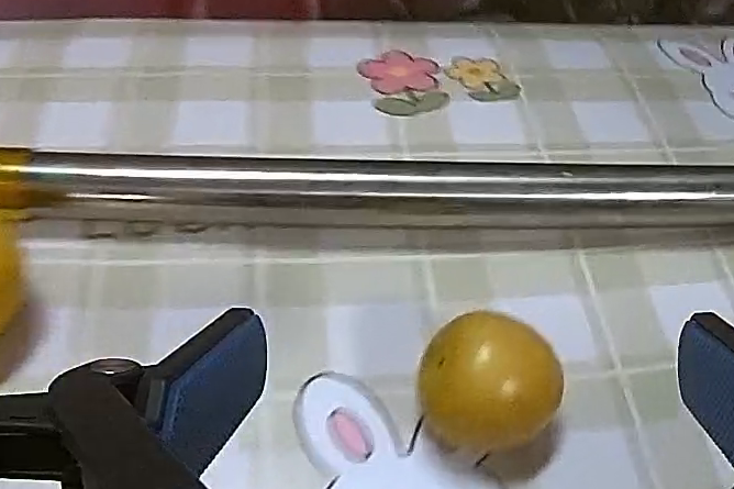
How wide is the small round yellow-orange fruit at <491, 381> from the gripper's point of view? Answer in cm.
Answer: 4.6 centimetres.
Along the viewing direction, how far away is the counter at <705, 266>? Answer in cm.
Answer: 32.9 centimetres.
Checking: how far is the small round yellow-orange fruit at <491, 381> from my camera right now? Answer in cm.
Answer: 23.4 centimetres.
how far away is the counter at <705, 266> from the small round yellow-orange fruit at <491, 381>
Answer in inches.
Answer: 5.3 inches.
